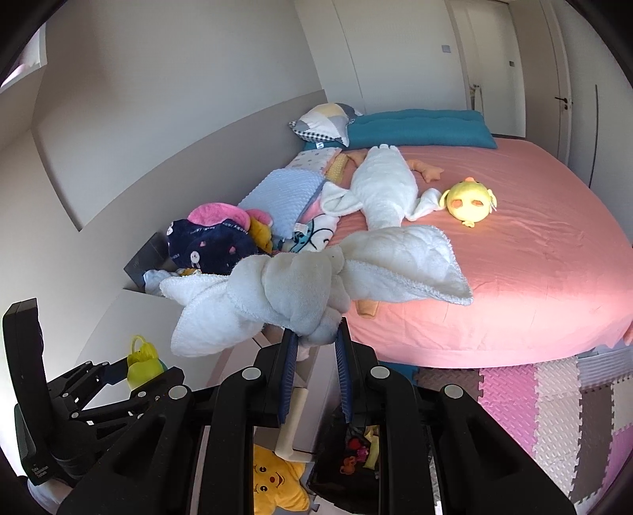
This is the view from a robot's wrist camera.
farther from lens, the surface at <379, 206> or the surface at <389, 65> ... The surface at <389, 65>
the surface at <389, 65> → the surface at <439, 337> length ... 2.582 meters
the surface at <237, 234> z distance from camera ... 0.594 meters
distance from the surface at <237, 234> to the surface at <306, 259> ... 0.530 meters
the surface at <306, 259> vs the surface at <381, 178> nearer camera ... The surface at <306, 259>
the surface at <506, 155> depth value ... 1.093 meters
